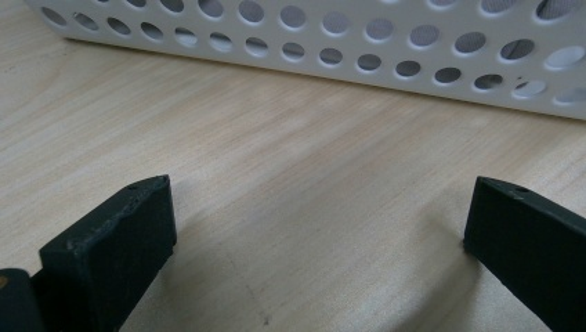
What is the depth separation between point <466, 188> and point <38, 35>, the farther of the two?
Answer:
Depth difference is 3.3 cm.
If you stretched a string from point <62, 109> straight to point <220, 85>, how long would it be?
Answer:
Straight line: 6.3 cm.
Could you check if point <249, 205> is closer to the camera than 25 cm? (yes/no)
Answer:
yes
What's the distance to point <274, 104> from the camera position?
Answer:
Depth: 12.1 cm.
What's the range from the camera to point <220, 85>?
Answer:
Depth: 12.6 cm.
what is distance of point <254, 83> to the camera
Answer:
Maybe 12.6 cm.
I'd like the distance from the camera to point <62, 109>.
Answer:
Around 11.9 cm.
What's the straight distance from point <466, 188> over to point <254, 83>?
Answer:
Close to 9.1 cm.
